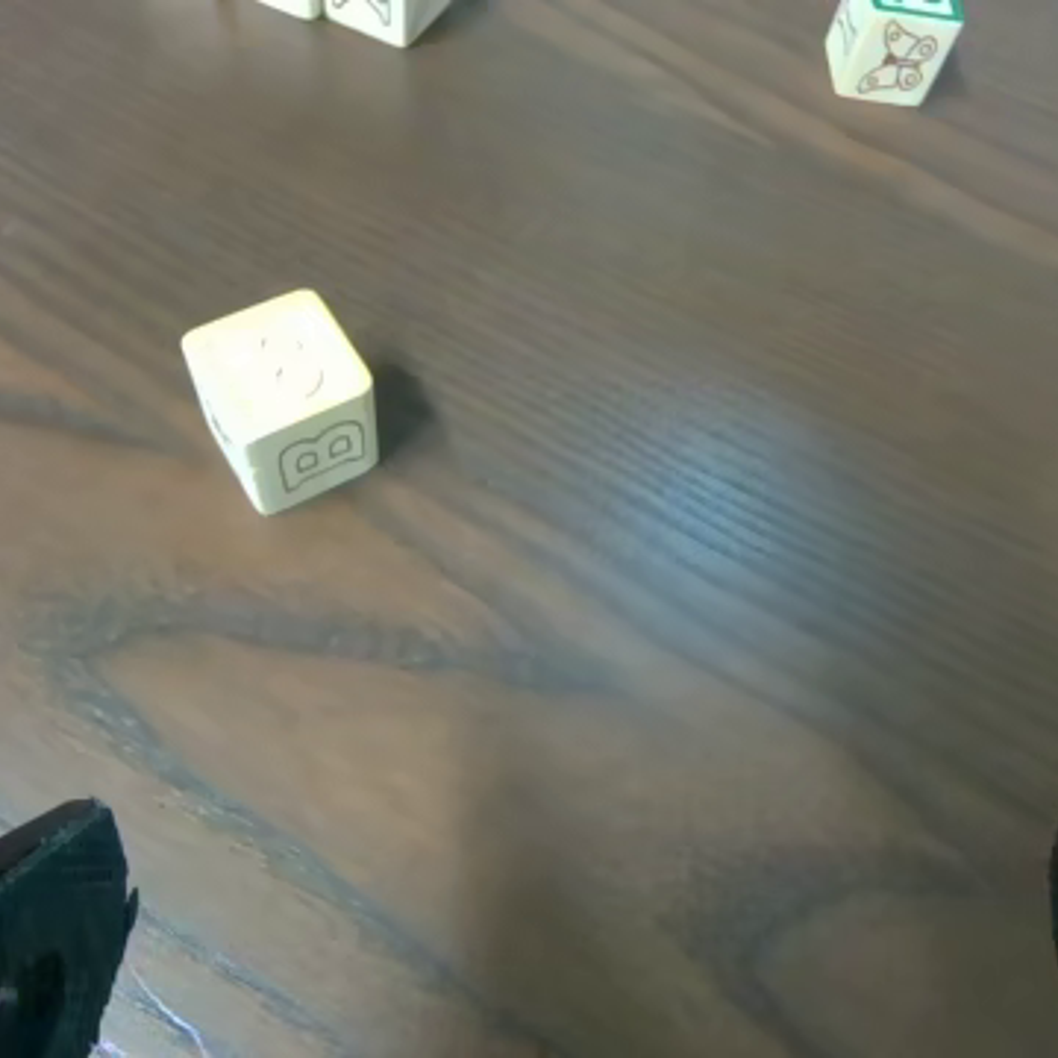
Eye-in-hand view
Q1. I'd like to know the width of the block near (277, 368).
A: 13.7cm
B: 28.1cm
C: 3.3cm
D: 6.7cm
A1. C

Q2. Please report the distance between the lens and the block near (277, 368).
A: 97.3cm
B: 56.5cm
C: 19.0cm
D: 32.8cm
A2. C

